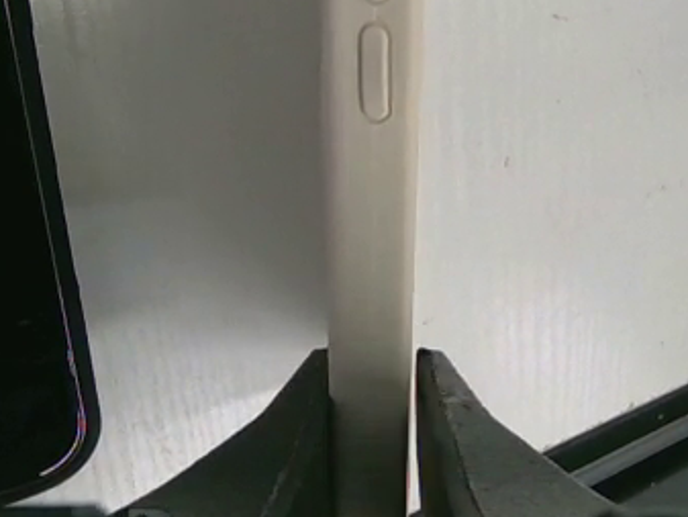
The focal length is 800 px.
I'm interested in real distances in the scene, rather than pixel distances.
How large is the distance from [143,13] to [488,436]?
94 mm

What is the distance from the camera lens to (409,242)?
0.345 feet

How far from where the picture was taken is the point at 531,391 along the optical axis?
0.23 metres

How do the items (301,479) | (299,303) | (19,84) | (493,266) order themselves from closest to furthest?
(301,479) < (19,84) < (299,303) < (493,266)

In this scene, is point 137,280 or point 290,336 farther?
point 290,336

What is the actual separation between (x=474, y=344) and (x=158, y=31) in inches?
4.60

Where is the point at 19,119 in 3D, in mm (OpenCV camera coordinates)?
(-51, -22, 129)

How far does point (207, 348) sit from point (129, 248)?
0.03 meters

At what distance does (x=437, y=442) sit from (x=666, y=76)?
154 mm

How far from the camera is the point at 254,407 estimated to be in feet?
0.61

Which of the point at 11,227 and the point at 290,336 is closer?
the point at 11,227

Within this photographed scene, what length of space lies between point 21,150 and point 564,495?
0.325ft

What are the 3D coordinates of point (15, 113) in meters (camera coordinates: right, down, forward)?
(-0.051, -0.023, 0.128)

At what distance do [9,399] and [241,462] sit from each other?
0.07 meters

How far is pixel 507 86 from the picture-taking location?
0.19 meters

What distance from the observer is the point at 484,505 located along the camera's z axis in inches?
2.96

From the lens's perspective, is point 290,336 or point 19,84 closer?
point 19,84

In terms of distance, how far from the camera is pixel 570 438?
0.832ft

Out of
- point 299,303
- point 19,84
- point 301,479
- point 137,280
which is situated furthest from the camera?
point 299,303

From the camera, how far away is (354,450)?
0.12 meters

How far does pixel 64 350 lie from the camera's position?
0.15m

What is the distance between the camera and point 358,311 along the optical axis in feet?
0.36

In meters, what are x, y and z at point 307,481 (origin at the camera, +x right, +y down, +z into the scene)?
(-0.004, 0.024, 0.085)
